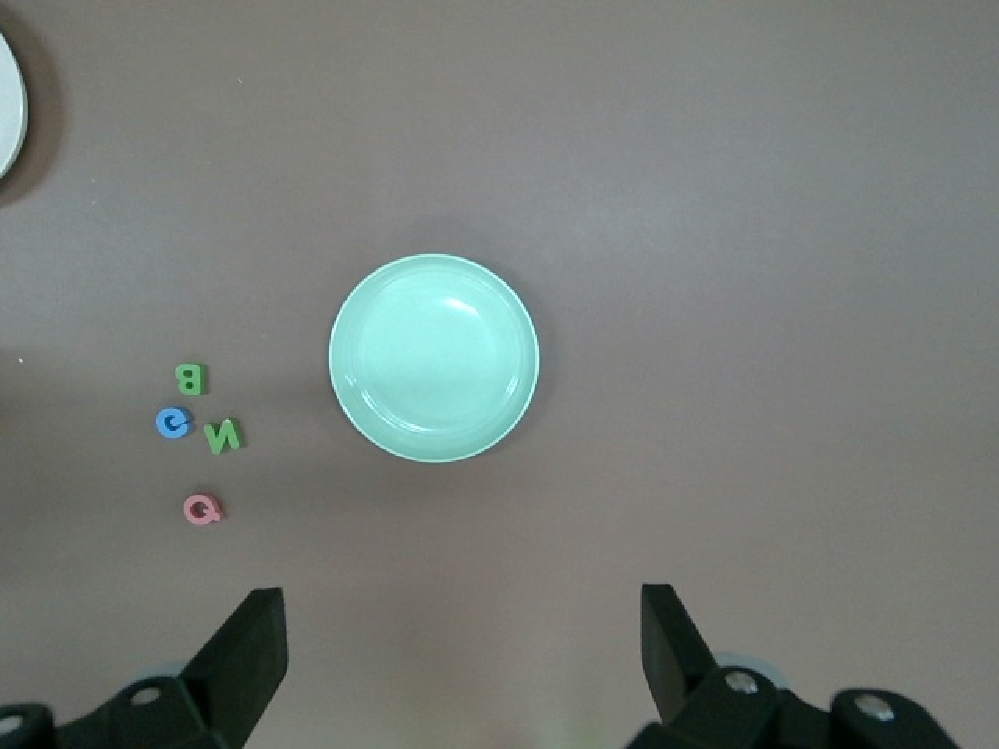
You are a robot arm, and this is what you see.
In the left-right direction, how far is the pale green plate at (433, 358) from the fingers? left 5.3 cm
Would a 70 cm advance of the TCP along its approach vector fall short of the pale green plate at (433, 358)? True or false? false
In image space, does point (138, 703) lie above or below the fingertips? below
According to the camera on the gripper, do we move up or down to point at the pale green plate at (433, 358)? up
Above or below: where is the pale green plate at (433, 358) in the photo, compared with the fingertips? above
